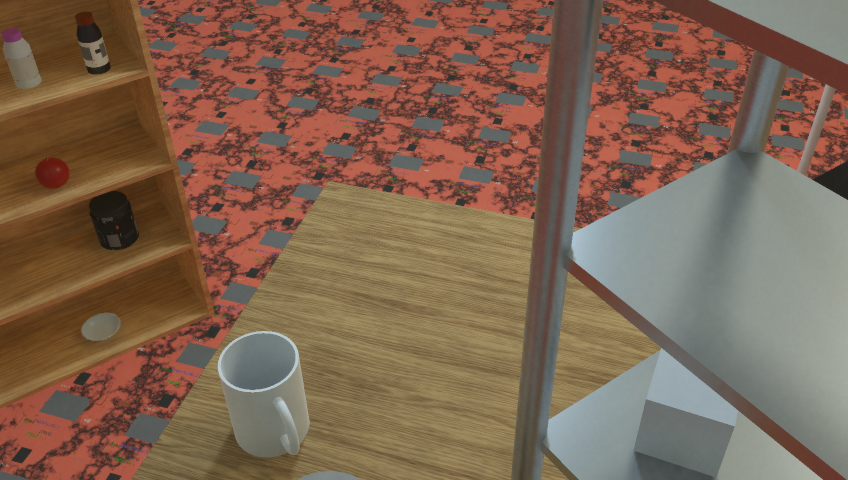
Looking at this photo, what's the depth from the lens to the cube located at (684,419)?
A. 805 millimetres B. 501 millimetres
B. 501 millimetres
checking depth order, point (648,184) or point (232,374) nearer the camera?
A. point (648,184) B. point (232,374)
B. point (232,374)
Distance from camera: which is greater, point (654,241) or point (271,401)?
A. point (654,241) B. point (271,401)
B. point (271,401)
